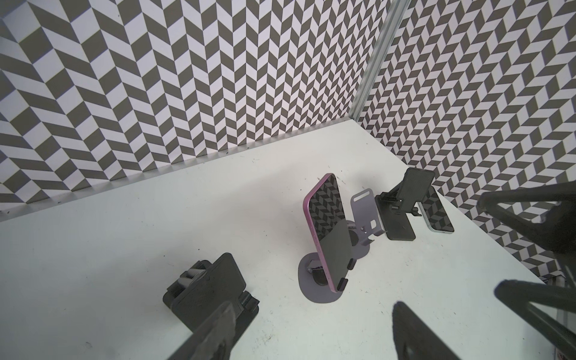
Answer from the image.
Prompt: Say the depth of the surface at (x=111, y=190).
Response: Somewhere near 34.7cm.

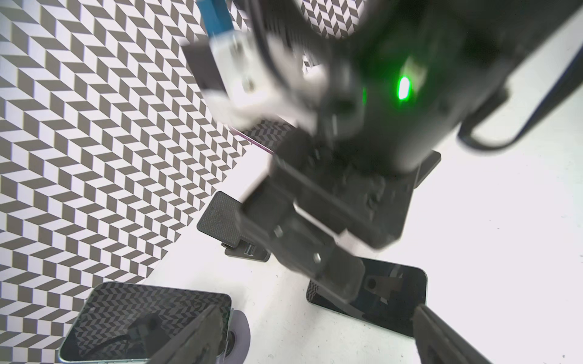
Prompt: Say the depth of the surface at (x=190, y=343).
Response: Somewhere near 6.9cm.

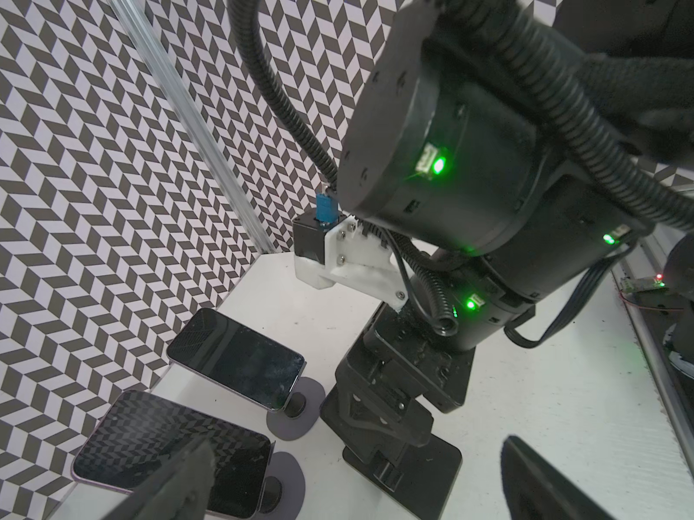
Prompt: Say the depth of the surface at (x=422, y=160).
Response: Somewhere near 8.7cm.

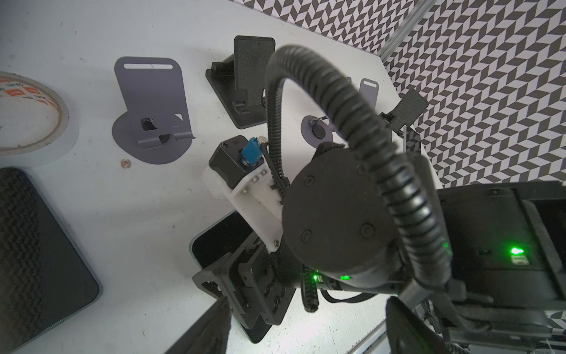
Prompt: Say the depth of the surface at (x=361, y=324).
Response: Somewhere near 32.7cm.

